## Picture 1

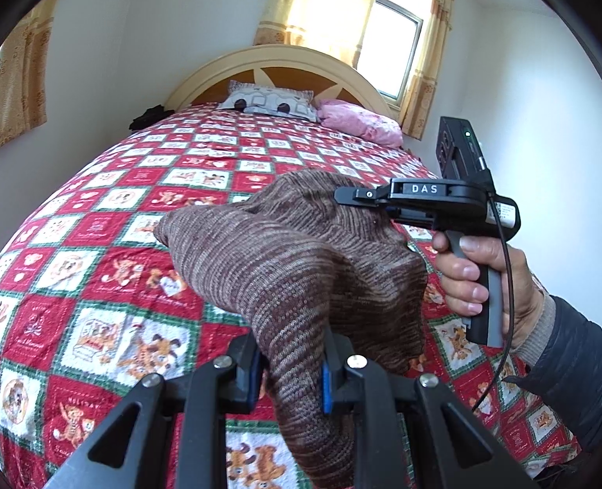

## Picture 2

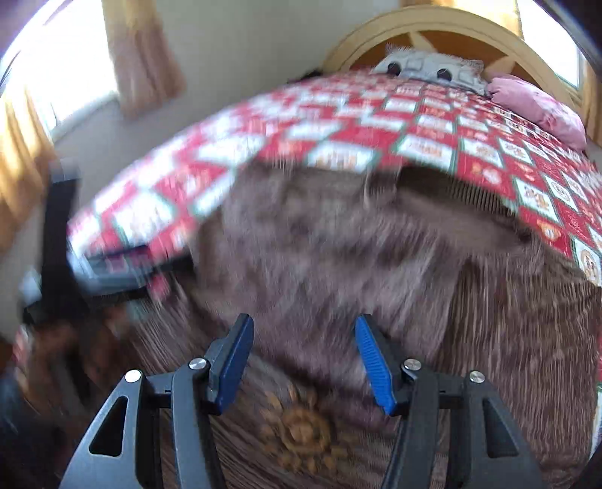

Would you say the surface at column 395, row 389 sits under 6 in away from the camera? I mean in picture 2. yes
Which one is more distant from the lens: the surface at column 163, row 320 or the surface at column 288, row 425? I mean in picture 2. surface at column 163, row 320
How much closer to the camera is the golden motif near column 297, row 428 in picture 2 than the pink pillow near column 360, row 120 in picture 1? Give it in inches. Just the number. 49.3
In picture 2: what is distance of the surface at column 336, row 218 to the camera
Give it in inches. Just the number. 7.7
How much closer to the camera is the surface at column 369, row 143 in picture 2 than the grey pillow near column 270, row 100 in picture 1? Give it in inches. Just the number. 39.8
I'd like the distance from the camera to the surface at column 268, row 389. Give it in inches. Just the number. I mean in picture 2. 4.7
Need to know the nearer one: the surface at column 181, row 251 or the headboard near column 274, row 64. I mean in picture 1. surface at column 181, row 251
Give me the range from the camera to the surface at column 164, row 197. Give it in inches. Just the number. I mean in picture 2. 11.8
